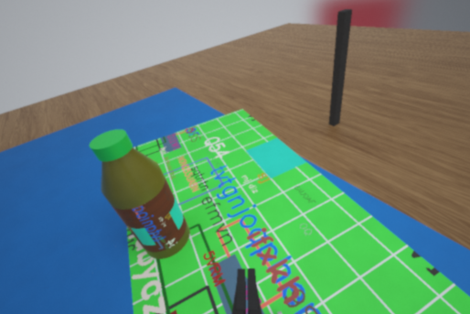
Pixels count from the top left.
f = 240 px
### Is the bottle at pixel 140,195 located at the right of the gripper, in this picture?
No

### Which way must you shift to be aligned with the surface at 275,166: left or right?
Right

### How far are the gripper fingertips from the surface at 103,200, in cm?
Approx. 29.6 centimetres

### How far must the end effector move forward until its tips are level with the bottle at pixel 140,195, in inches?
Approx. 2.1 inches

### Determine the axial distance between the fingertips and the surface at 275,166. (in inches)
Approx. 8.2 inches

